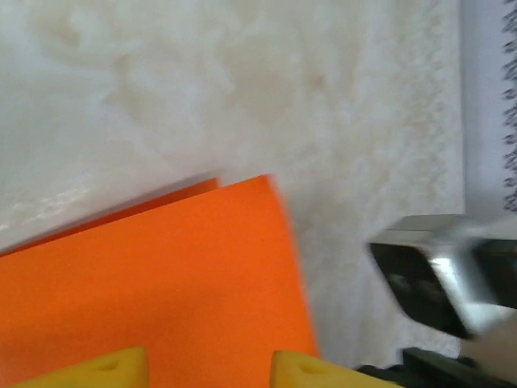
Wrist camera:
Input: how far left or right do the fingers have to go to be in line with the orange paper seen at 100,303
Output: 3 centimetres left.
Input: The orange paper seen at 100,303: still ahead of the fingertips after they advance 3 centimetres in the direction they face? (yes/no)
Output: no
